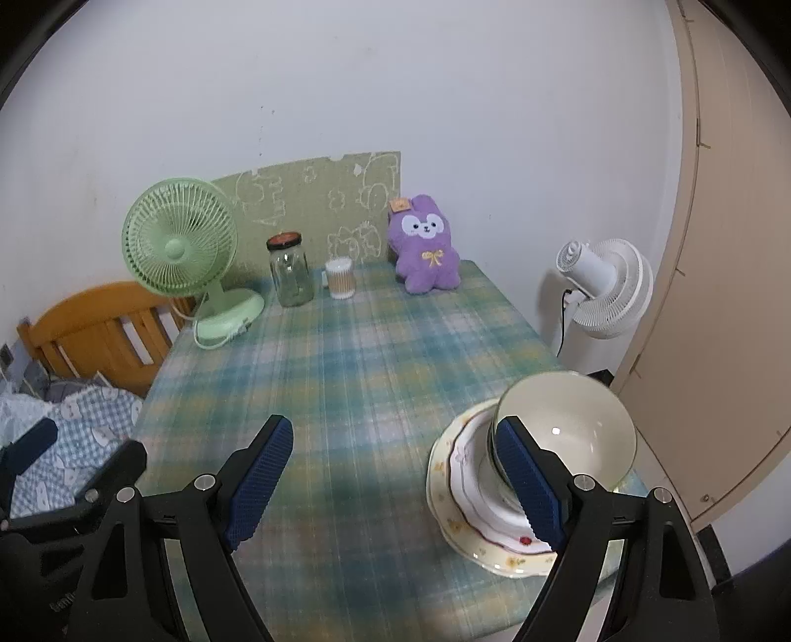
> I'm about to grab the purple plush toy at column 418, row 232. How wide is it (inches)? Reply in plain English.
The physical width of the purple plush toy at column 418, row 232 comes out to 4.6 in.
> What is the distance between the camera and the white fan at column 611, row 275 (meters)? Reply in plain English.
Relative to the camera, the white fan at column 611, row 275 sits at a depth of 0.625 m.
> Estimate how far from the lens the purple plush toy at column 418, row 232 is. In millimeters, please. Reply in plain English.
The range from the camera to the purple plush toy at column 418, row 232 is 593 mm.
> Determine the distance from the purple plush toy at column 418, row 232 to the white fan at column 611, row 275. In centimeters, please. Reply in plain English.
As the crow flies, the purple plush toy at column 418, row 232 to the white fan at column 611, row 275 is 51.1 cm.
